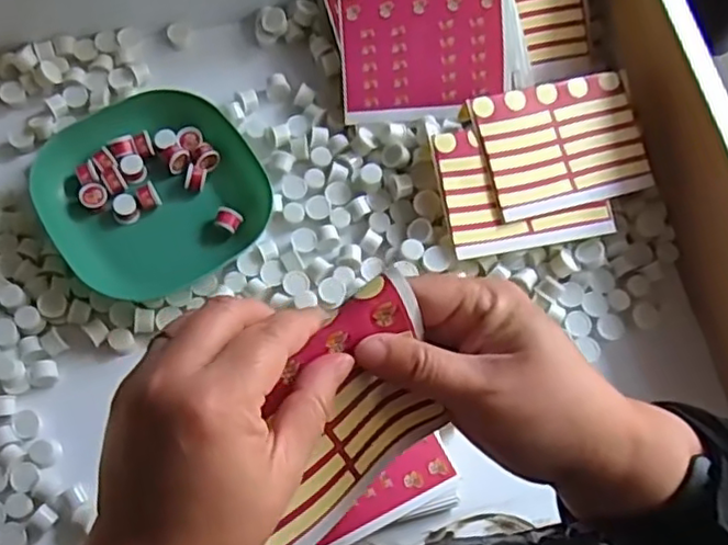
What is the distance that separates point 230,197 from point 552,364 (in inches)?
10.13

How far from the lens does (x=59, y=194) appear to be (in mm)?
424

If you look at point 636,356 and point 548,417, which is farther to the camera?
point 636,356

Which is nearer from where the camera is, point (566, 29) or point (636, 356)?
point (636, 356)

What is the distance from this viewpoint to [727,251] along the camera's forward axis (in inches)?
17.73

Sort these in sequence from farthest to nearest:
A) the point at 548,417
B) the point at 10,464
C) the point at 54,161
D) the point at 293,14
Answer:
the point at 293,14, the point at 54,161, the point at 10,464, the point at 548,417

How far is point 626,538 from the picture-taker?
0.286 m

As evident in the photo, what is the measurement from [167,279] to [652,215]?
0.327 metres

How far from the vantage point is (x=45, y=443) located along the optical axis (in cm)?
38.3

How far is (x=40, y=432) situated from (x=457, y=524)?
259mm

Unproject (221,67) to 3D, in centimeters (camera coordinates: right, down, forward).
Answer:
(-10.7, -15.0, 50.4)

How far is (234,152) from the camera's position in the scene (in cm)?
45.3

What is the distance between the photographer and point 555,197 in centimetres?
46.6

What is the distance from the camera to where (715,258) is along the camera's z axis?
18.21 inches

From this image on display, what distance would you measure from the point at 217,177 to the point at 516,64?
0.217 metres

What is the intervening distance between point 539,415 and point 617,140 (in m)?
0.268

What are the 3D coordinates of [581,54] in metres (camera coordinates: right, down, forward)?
(0.150, -0.153, 0.519)

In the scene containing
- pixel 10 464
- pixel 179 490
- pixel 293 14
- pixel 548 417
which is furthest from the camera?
pixel 293 14

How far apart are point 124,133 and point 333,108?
0.478ft

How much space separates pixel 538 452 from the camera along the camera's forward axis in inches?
11.00

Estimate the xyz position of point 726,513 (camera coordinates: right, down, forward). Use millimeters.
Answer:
(135, 92, 269)

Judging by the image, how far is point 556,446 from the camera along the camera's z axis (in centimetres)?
27.5
